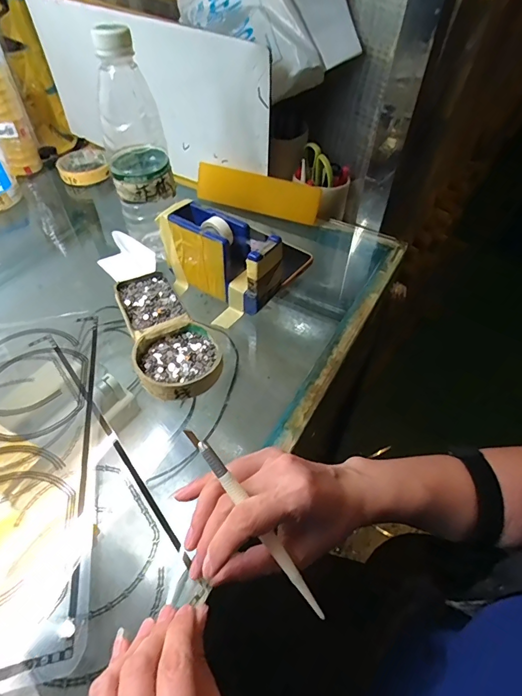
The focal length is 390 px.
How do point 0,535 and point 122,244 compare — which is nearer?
point 0,535

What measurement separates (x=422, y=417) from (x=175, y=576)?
40.25 inches

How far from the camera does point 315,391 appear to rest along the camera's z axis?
1.236 ft

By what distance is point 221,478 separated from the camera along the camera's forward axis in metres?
0.246

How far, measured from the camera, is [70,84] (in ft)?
2.161

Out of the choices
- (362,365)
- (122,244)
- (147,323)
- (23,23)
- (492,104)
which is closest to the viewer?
(147,323)

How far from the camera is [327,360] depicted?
0.401 metres

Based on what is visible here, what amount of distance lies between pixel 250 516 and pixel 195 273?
28.9 centimetres

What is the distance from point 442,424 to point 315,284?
670 millimetres

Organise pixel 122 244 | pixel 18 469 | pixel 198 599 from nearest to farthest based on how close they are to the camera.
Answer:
1. pixel 198 599
2. pixel 18 469
3. pixel 122 244

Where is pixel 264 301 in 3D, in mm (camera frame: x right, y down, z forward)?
(4, -51, 435)

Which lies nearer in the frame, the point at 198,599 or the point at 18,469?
the point at 198,599

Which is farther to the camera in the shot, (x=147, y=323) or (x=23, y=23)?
(x=23, y=23)

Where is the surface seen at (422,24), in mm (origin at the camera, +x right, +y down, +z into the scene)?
(153, -308, 375)

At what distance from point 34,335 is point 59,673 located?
0.288 meters

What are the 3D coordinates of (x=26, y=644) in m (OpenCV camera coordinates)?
(-0.138, 0.174, 0.232)

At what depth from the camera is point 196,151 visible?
59.6 centimetres

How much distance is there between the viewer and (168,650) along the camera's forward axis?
207 millimetres

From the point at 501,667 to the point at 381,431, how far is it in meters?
1.036

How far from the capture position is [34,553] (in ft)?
0.870

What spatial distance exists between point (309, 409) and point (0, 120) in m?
0.633

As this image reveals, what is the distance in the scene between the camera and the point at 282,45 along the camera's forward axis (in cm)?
48.6

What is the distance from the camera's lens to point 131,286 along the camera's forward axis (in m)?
0.449
